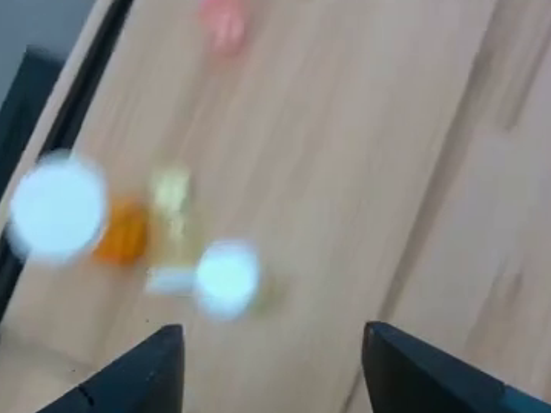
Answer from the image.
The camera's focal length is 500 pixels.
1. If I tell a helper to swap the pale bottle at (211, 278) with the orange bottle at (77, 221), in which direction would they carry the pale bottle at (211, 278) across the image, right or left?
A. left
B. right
A. left
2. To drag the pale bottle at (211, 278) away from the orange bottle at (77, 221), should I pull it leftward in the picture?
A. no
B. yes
A. no
